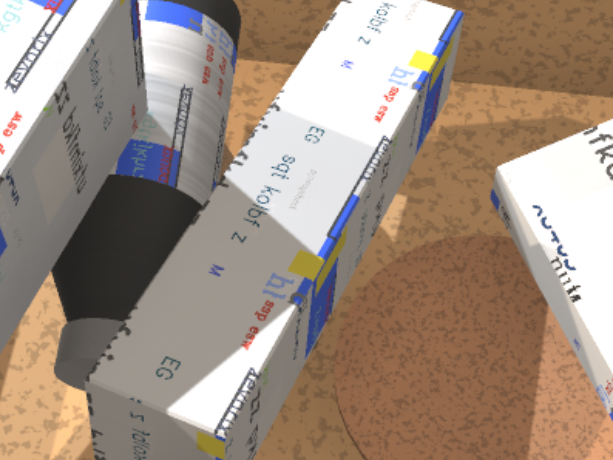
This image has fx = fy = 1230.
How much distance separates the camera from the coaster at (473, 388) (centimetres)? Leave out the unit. 40.9
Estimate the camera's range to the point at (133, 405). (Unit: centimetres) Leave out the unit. 31.6
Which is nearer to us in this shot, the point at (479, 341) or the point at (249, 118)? point at (479, 341)
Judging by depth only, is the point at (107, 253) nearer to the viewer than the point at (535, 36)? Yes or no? Yes
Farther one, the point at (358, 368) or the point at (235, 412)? point at (358, 368)
